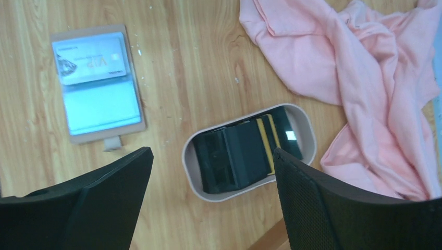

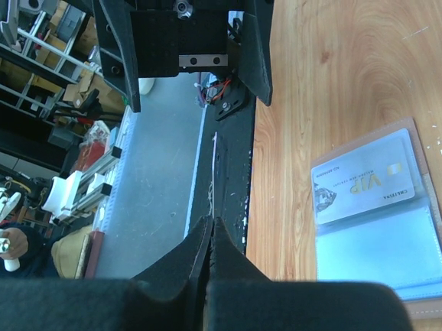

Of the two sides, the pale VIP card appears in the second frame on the right.
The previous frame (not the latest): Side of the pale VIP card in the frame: left.
